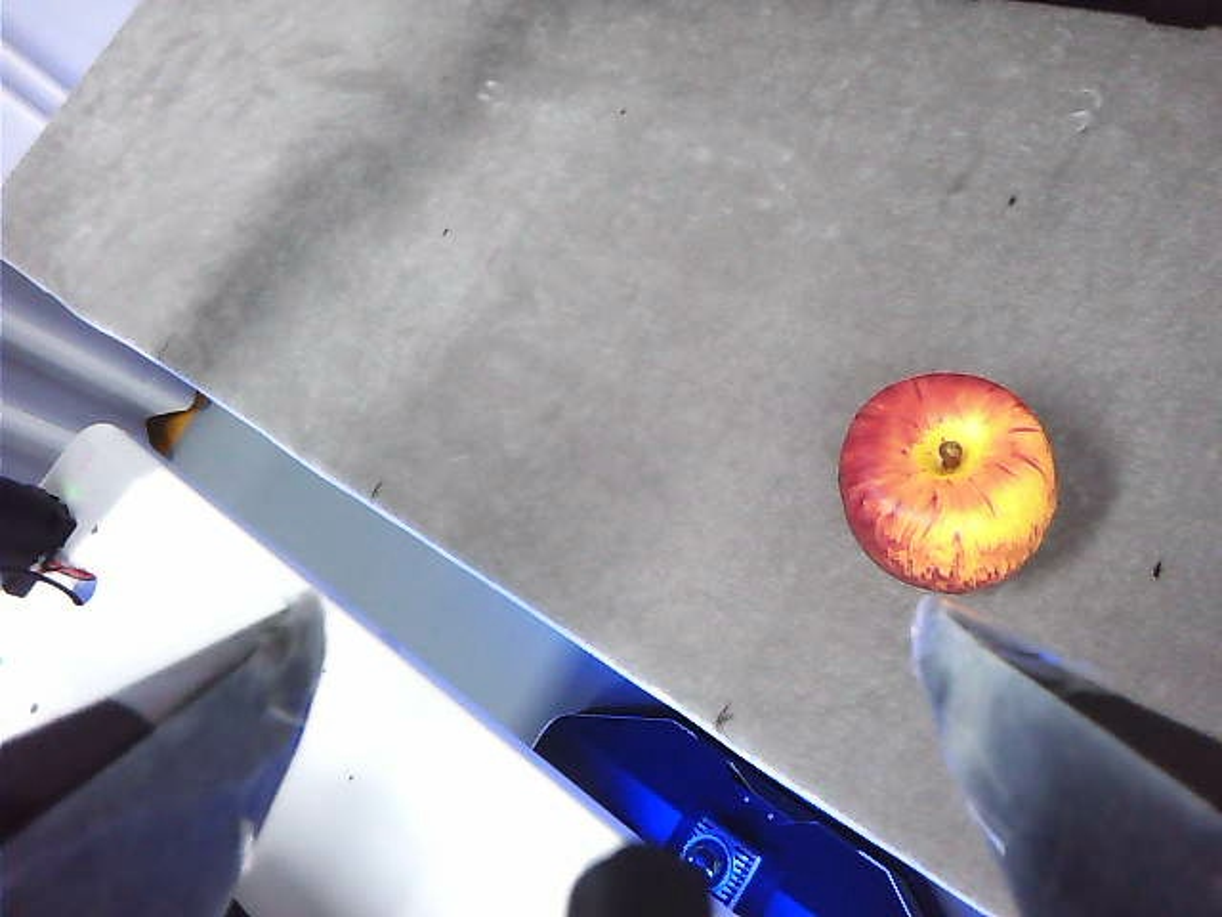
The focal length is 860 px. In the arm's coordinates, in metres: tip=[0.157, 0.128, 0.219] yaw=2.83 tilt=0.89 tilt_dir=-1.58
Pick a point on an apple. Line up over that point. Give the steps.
Apple: pixel (949, 480)
Spot straight below the gripper: (828, 778)
Error right in the picture ≈ 0.056 m
Error up in the picture ≈ 0.080 m
Picture right, in the arm's axes = (cos(yaw), sin(yaw)) = (cos(2.83), sin(2.83)) = (-0.952, 0.307)
Picture up, in the arm's axes = (-sin(yaw), cos(yaw)) = (-0.307, -0.952)
Move = error right · picture right + error up · picture up = 0.056 · (-0.952, 0.307) + 0.080 · (-0.307, -0.952) = (-0.078, -0.059) m
New position = tip + move = (0.157, 0.128) + (-0.078, -0.059) = (0.079, 0.069) m
Distance to move = √((-0.078)² + (-0.059)²) = 0.098 m
Lined up to begin with (within 0.02 m)? 0.098 ≥ 0.02, so no
